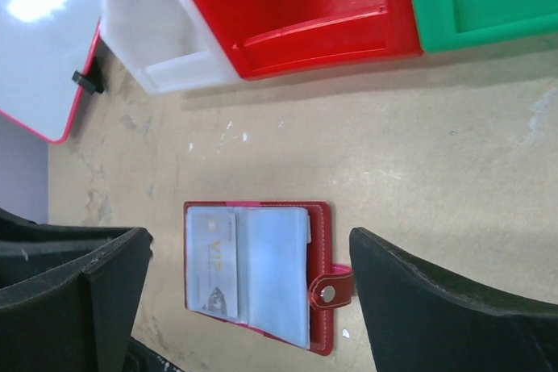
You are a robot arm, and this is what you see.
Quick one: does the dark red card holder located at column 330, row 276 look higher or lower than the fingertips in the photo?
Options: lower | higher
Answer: lower
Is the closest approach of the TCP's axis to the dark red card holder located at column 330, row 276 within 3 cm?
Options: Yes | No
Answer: No
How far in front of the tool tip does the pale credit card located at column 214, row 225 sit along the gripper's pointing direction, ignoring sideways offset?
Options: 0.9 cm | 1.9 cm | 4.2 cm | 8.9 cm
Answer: 8.9 cm
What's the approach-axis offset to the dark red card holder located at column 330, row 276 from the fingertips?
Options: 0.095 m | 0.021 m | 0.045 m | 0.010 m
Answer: 0.010 m
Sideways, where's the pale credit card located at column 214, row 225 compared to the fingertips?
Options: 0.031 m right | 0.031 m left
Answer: 0.031 m left
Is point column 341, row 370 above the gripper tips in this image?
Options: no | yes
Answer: no
